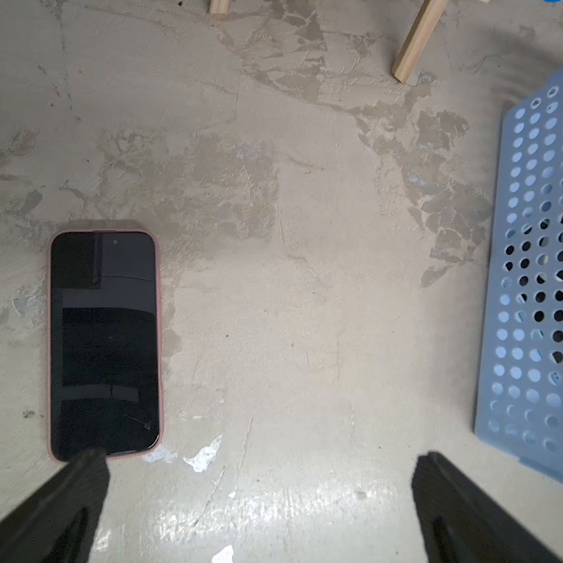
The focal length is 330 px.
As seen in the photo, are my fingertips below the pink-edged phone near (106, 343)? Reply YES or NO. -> YES
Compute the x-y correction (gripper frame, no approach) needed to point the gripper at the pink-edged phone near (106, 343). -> left by 10.9 centimeters; down by 4.8 centimeters
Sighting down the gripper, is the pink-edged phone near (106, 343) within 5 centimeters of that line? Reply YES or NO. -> NO
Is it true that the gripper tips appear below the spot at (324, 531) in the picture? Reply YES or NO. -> NO
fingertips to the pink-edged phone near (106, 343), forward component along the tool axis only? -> 12.1 centimeters
